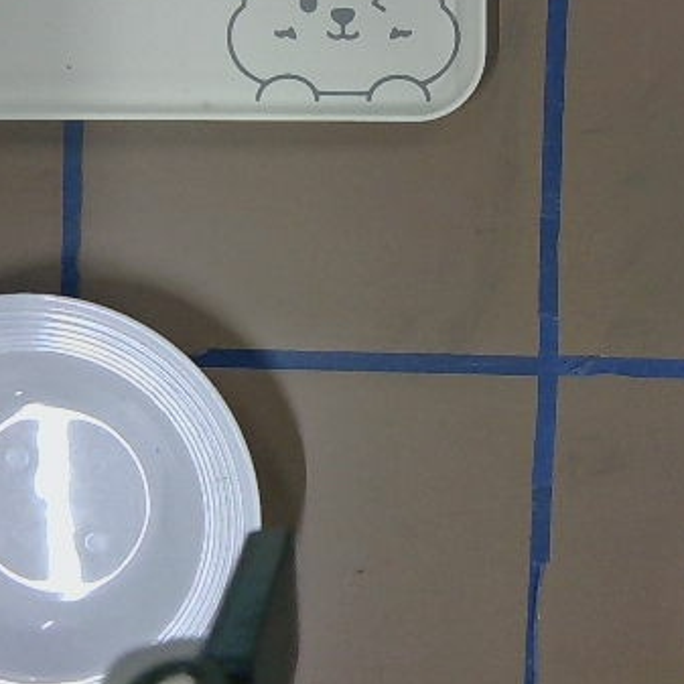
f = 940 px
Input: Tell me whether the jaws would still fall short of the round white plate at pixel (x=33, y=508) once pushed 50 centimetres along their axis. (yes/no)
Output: no
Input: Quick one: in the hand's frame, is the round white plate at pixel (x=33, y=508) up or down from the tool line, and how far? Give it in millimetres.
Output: Go 119 millimetres down.
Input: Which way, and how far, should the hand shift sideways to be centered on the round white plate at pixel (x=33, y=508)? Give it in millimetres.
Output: It's 211 millimetres to the left.
